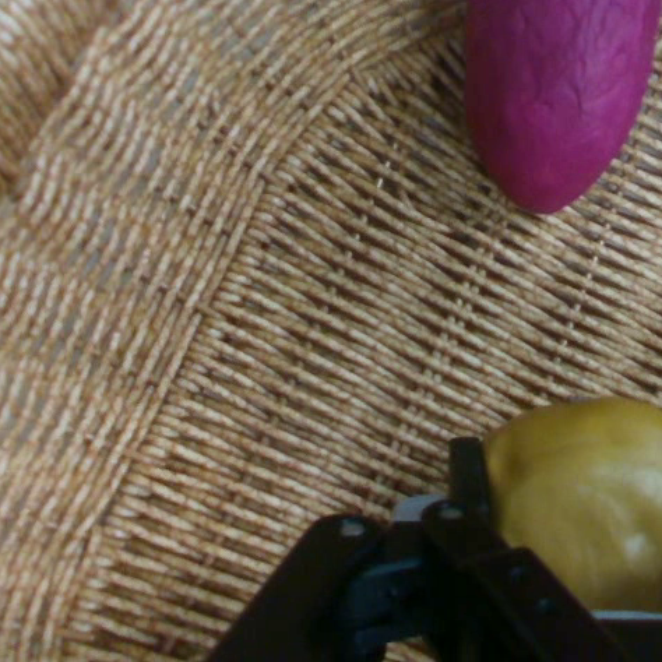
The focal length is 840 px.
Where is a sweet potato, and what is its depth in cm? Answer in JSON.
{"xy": [559, 85], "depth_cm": 19.4}
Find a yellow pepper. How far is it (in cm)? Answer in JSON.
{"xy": [608, 500], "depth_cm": 14.6}
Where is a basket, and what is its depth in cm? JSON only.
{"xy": [208, 344], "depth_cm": 21.7}
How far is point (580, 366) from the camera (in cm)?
22.7
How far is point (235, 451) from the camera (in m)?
0.217
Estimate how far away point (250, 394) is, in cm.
21.8
